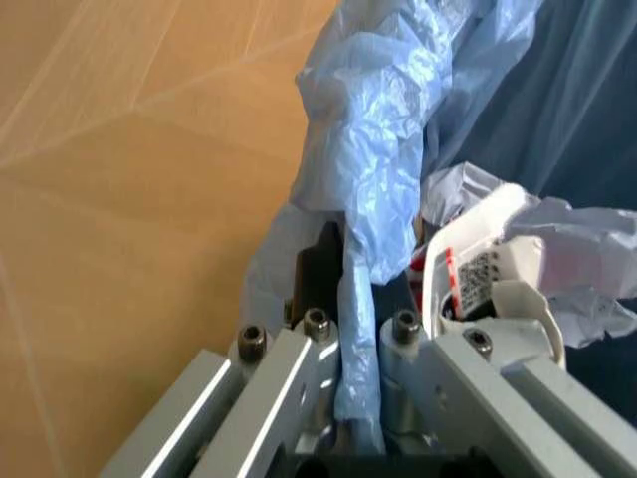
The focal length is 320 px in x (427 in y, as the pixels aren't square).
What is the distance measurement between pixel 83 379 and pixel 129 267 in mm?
112

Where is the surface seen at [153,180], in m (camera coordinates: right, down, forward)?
(-0.239, -0.066, 0.476)

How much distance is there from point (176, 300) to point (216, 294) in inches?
2.00

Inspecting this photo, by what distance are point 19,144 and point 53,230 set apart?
0.389 feet

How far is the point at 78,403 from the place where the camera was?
0.37m

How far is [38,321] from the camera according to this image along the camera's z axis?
0.39m

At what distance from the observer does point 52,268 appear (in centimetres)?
41.1

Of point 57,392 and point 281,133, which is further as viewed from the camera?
point 281,133

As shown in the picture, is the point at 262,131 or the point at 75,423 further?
the point at 262,131

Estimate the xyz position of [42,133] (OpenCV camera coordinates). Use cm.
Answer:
(-39.8, -11.6, 46.6)

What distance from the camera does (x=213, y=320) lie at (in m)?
0.43

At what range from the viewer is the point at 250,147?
1.727 feet

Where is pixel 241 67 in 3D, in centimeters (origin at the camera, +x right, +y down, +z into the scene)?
(-13.2, -23.2, 57.6)

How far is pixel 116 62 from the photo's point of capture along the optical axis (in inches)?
20.86

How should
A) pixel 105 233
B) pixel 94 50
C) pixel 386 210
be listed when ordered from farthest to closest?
pixel 94 50
pixel 105 233
pixel 386 210

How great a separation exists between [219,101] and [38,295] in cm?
32.7

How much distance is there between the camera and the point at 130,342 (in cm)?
39.8

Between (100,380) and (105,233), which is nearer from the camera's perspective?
(100,380)

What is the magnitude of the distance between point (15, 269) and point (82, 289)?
83mm

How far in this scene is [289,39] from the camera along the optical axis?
0.62 m

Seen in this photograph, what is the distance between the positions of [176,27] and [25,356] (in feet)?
1.47

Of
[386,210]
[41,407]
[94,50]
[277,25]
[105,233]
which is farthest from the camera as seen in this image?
[277,25]

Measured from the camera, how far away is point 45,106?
0.48 metres
